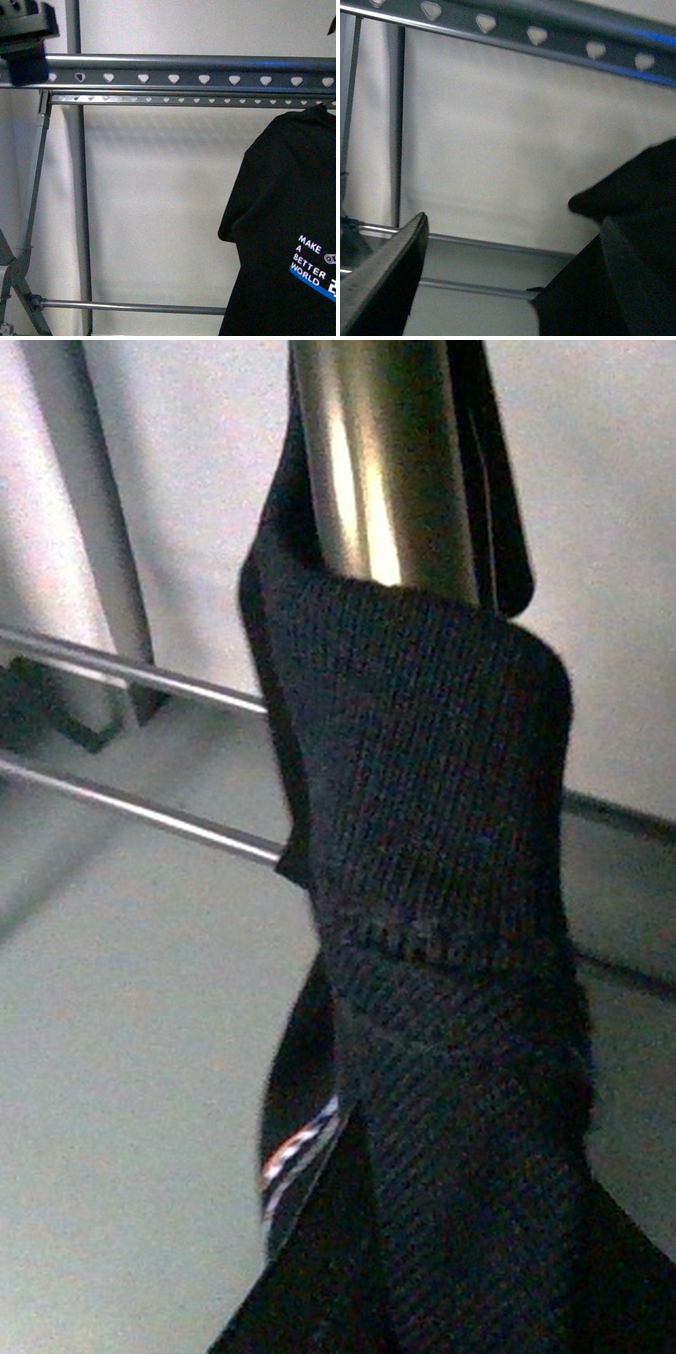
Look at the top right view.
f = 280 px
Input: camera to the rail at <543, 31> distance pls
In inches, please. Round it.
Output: 12
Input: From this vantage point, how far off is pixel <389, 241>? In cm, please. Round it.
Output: 8
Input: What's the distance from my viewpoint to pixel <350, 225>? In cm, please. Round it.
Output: 88
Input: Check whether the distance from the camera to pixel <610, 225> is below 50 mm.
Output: No.
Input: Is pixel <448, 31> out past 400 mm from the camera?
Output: No.
